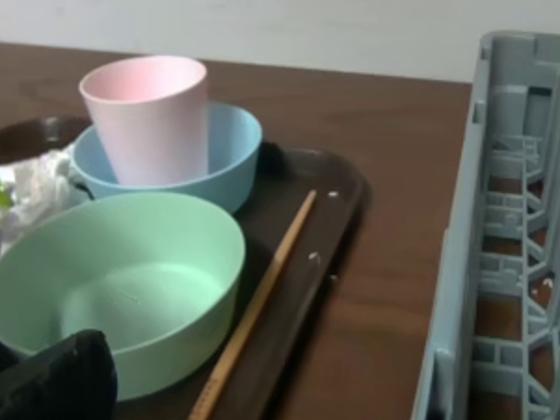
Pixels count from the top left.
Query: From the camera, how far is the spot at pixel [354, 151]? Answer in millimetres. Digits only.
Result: 481
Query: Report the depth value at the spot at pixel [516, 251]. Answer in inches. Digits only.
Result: 13.8
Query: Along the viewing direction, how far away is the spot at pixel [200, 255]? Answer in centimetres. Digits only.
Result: 35.4
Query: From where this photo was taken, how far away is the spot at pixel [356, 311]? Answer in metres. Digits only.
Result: 0.338
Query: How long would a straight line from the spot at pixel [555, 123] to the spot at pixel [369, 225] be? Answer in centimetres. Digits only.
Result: 16.1
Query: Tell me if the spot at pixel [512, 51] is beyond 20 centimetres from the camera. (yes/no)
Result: Yes.
